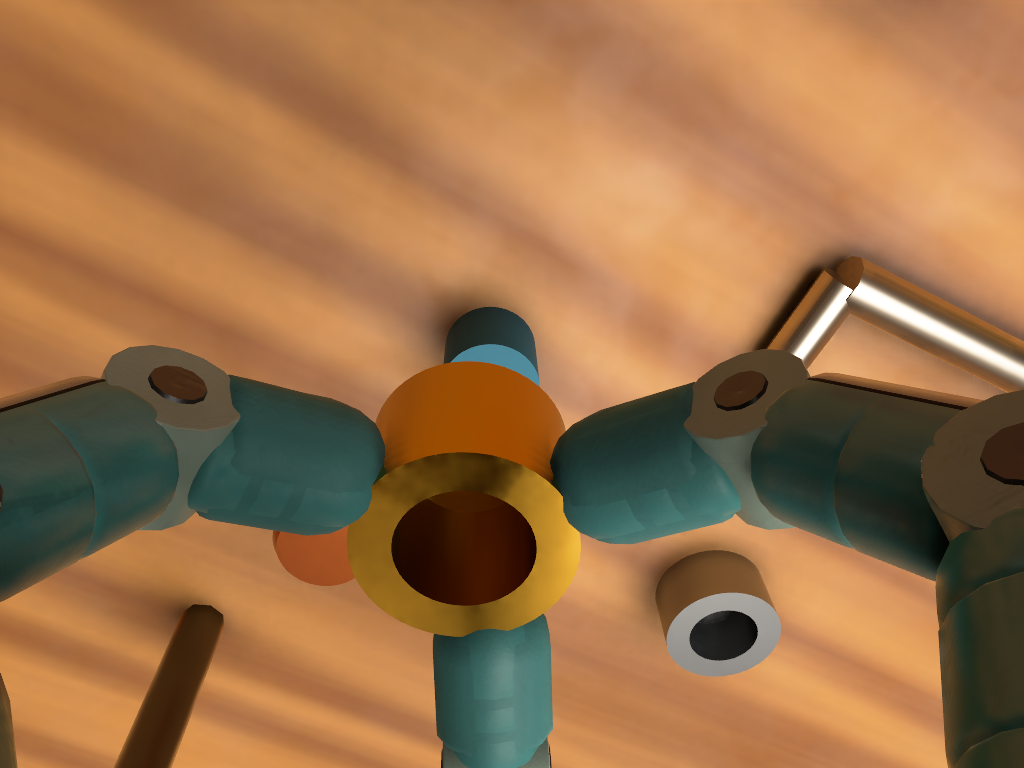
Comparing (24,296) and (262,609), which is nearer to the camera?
(24,296)

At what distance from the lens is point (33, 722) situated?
33.6 centimetres

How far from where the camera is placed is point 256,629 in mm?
315

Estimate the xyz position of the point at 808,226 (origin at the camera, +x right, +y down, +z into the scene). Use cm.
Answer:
(8.7, -4.6, 24.5)

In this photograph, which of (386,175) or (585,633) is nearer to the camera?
(386,175)

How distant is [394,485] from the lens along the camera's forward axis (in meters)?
0.110

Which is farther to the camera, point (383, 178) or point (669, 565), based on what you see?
point (669, 565)

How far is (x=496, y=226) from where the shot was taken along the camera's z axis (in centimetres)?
24.2

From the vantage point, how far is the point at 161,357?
3.99 inches

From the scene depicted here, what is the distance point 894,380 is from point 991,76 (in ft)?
0.306

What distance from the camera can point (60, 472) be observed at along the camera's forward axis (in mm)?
80

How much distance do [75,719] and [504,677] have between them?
291mm

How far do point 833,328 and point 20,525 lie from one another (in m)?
0.222

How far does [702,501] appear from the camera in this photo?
10.2 cm

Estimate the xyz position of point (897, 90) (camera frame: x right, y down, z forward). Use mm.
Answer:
(105, -80, 227)

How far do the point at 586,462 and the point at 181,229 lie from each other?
17.7 cm

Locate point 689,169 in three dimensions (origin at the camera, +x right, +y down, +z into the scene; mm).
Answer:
(50, -60, 236)

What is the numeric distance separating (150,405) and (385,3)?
15.7 centimetres

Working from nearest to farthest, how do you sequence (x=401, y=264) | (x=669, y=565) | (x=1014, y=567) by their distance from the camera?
(x=1014, y=567)
(x=401, y=264)
(x=669, y=565)

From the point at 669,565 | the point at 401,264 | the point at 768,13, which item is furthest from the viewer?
the point at 669,565

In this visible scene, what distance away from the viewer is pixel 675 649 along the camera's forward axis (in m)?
0.295

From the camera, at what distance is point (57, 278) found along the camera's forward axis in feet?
0.808

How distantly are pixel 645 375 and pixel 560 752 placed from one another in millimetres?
181
